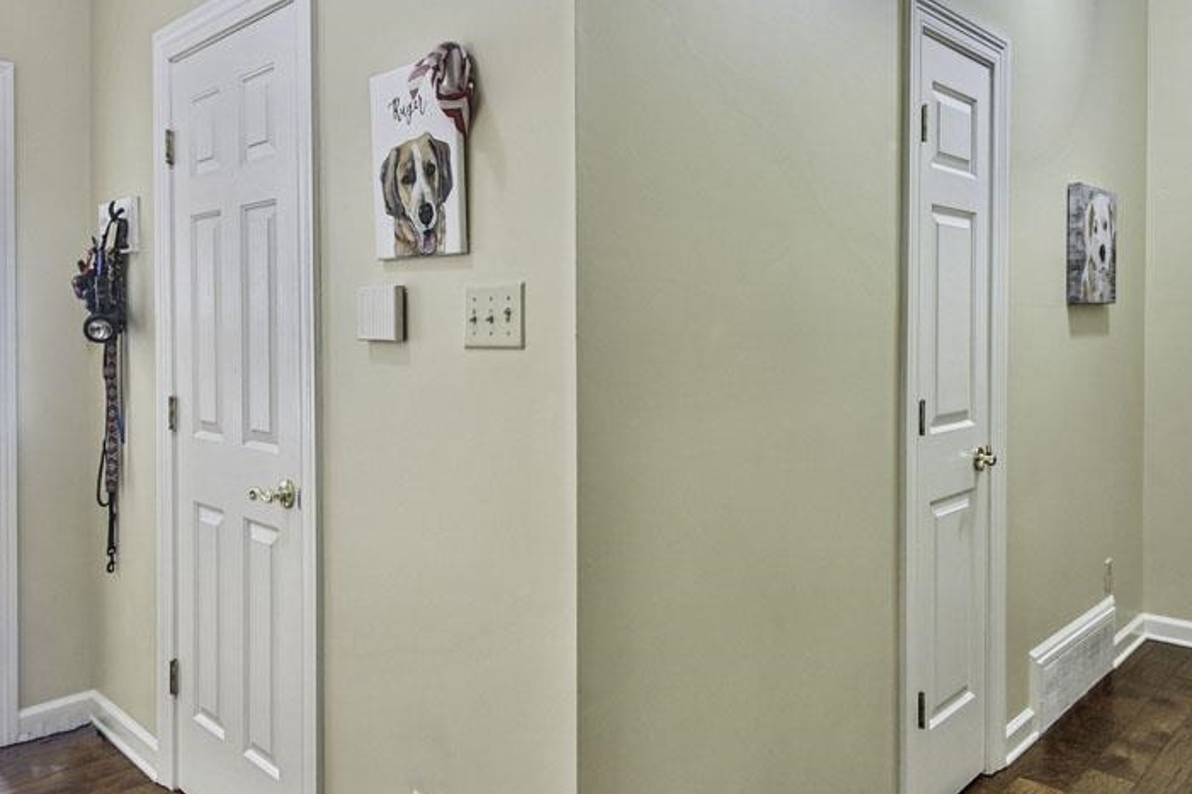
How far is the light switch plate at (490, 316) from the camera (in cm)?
159.5
